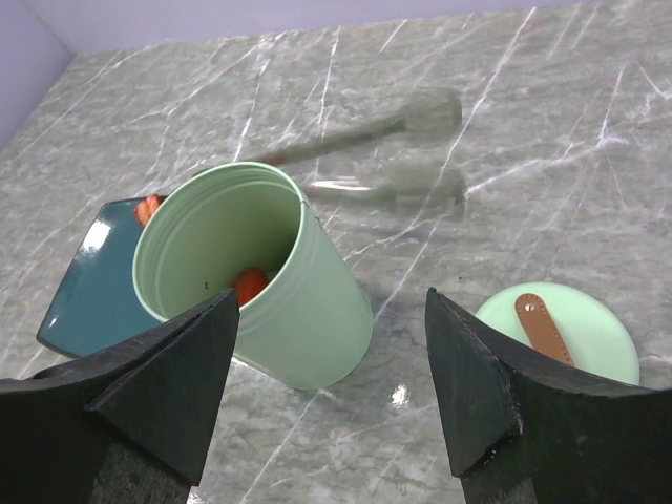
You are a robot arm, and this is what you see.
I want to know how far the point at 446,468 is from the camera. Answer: approximately 27.7 cm
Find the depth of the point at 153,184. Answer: approximately 51.1 cm
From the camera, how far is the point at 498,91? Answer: approximately 42.1 cm
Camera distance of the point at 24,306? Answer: approximately 47.6 cm
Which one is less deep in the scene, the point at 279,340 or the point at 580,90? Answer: the point at 279,340
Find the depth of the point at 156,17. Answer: approximately 64.6 cm
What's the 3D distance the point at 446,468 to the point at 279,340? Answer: approximately 14.8 cm
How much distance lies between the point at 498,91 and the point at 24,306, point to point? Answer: approximately 58.0 cm
